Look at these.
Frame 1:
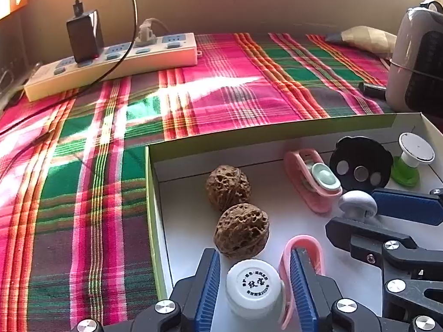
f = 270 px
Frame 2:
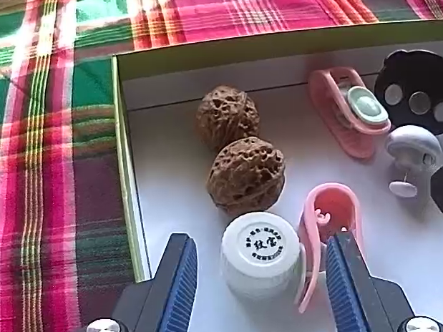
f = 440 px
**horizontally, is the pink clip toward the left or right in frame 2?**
right

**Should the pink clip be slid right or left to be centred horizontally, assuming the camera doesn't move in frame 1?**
left

